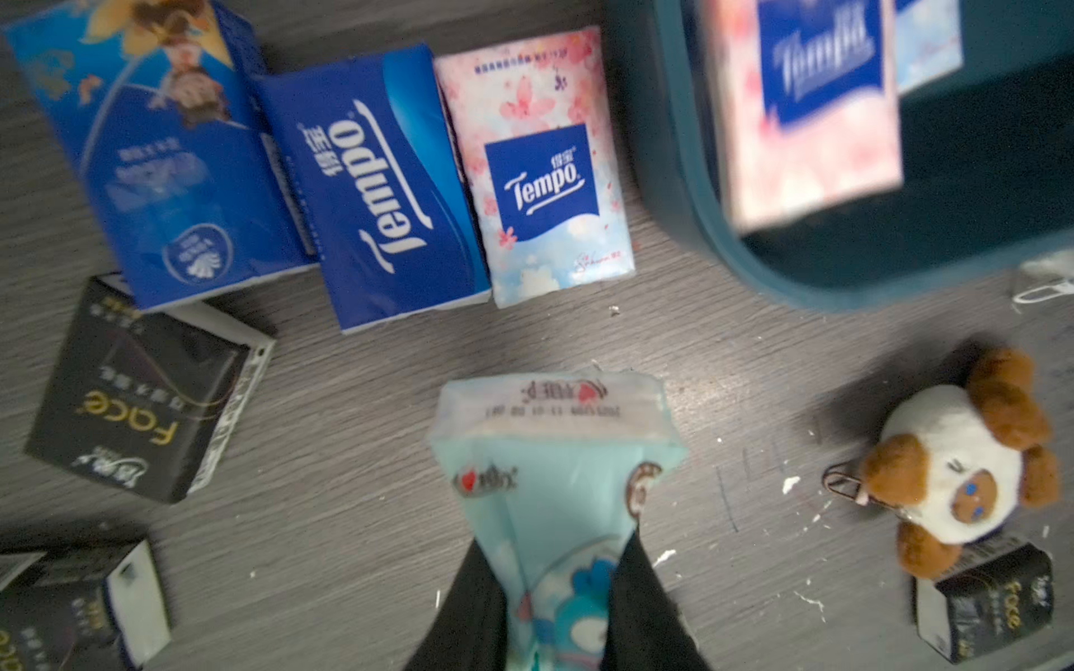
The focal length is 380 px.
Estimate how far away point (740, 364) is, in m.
0.172
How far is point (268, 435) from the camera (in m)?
0.150
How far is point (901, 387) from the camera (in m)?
0.187
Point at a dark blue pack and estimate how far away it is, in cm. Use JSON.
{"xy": [356, 115], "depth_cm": 10.7}
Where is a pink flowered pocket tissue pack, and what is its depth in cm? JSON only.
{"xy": [523, 91], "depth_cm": 11.2}
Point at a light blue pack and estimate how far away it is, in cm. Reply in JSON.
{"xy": [136, 71], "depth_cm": 9.7}
